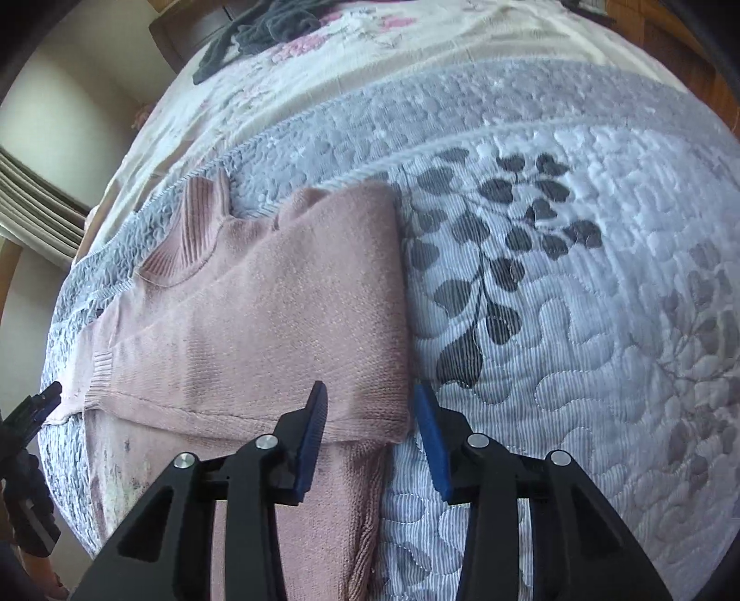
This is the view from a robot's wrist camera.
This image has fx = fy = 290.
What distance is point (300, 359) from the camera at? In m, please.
roughly 0.163 meters
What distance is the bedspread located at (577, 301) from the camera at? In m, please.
roughly 0.116 meters
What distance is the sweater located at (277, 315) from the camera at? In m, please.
roughly 0.177 meters
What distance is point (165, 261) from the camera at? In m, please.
roughly 0.287 meters
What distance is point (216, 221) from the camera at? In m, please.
roughly 0.259 meters
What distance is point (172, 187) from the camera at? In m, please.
roughly 0.350 meters
